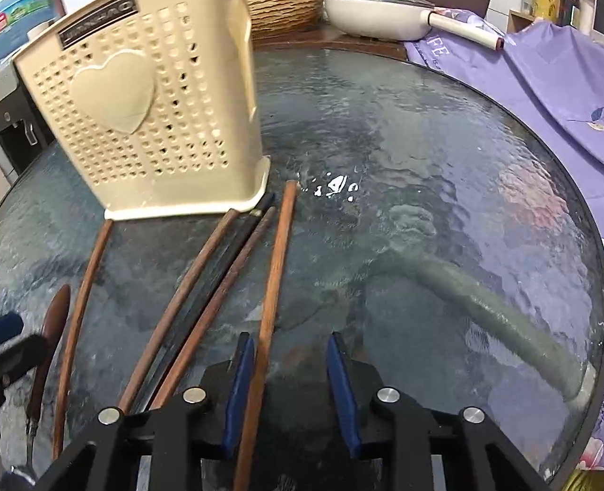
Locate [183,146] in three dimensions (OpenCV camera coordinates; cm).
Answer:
(-6.7, -5.8, 15.1)

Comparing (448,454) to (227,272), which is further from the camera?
(227,272)

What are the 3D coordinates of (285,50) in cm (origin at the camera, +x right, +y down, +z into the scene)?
(-3.0, -40.9, 50.8)

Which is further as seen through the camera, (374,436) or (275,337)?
(275,337)

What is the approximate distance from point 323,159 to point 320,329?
0.468 feet

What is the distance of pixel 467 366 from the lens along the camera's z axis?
0.118 metres

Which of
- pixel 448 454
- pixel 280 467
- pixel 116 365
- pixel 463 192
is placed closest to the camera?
pixel 448 454

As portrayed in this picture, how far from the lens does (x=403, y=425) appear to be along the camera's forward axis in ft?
0.203

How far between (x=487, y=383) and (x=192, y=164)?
20.3cm

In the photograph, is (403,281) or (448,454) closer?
(448,454)

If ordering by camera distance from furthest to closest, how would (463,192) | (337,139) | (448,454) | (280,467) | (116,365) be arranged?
(337,139) > (463,192) > (116,365) > (280,467) > (448,454)

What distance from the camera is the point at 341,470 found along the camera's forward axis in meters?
0.093

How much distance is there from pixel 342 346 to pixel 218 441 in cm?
6.2

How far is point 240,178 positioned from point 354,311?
0.103 meters

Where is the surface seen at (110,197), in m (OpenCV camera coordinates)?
(-0.142, -0.038, 0.181)

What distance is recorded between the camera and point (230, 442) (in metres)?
0.062

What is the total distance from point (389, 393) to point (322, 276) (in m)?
0.087

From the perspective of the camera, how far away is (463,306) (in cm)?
14.0

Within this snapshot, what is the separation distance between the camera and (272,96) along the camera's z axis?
0.327 metres

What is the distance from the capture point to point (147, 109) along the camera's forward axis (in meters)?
0.128

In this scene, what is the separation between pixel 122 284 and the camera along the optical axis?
0.159m

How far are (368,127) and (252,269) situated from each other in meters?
0.189

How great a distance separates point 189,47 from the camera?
0.339 feet
